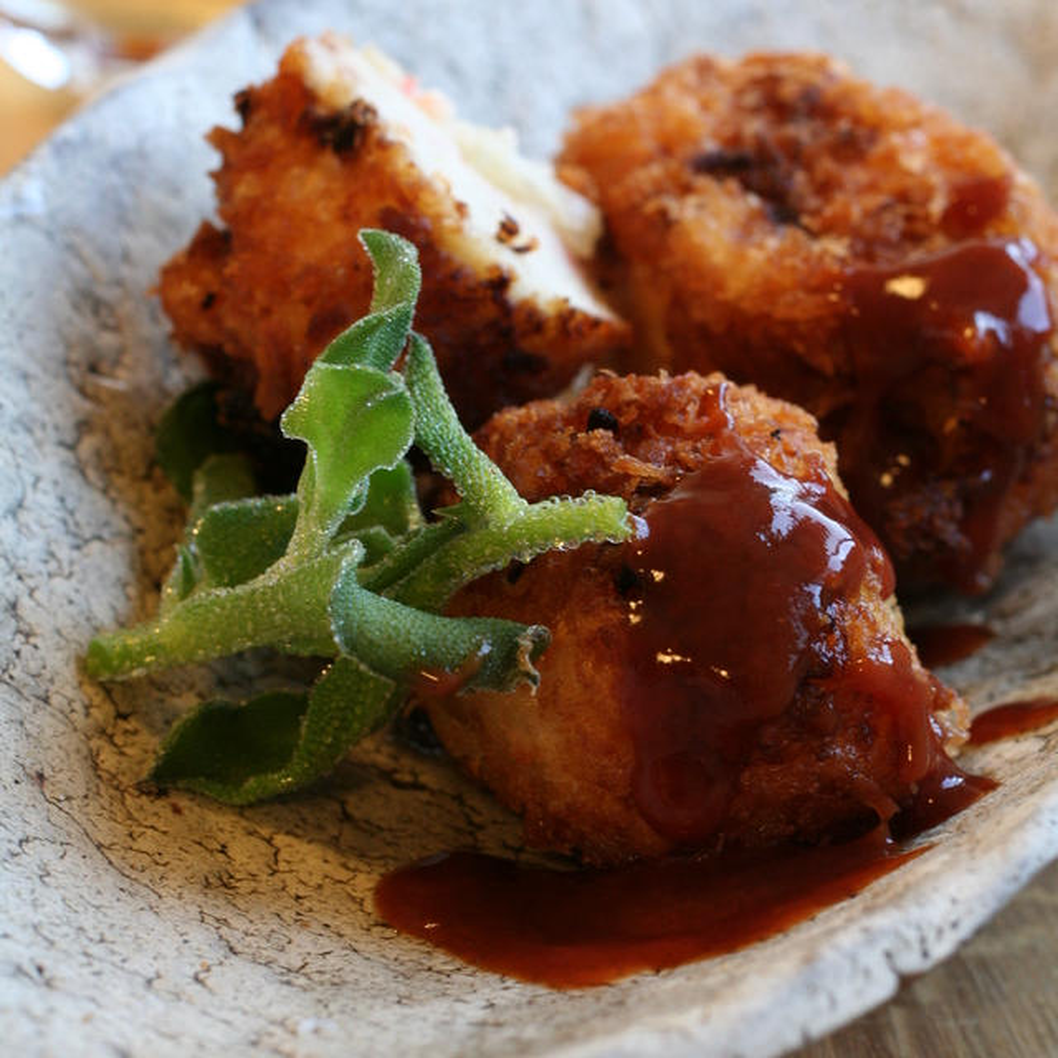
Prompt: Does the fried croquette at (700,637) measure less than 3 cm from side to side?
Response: no

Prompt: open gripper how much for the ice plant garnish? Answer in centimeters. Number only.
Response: 5.2

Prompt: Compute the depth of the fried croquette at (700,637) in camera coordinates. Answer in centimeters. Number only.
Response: 17.1

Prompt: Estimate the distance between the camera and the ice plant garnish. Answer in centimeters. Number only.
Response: 16.8

